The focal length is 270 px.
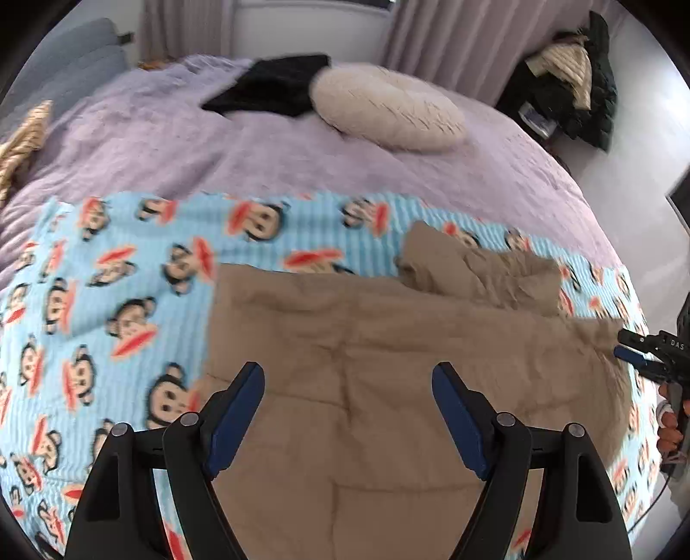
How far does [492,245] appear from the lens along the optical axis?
0.383 metres

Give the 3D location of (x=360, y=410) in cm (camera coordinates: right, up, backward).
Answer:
(1.1, -9.7, -20.7)

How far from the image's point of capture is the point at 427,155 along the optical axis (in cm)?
48.5

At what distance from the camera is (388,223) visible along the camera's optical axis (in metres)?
0.346

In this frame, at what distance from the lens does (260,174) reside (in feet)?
1.243

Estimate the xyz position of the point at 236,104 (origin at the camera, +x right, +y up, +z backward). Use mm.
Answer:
(-270, 459, -480)

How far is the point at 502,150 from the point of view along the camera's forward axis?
0.607 m

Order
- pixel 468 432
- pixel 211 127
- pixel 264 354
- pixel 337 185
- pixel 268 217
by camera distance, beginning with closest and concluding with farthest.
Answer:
pixel 468 432 → pixel 264 354 → pixel 268 217 → pixel 337 185 → pixel 211 127

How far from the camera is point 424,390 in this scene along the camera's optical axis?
8.53 inches

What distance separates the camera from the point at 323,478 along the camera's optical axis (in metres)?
0.177

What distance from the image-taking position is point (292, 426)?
0.628 feet

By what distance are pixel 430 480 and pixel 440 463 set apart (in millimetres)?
18

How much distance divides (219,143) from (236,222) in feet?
0.815

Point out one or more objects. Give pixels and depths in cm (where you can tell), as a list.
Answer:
- blue striped monkey-print blanket (108,280)
- lilac bed cover (216,142): 40.8 cm
- round cream cushion (388,108): 40.0 cm
- black garment (272,86): 48.8 cm
- tan padded jacket (388,345): 23.4 cm
- beige knitted cloth (22,142)

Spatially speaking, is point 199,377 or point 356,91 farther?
point 356,91

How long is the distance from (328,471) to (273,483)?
47 mm

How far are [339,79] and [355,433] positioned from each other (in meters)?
0.607

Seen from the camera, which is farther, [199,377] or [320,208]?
[320,208]
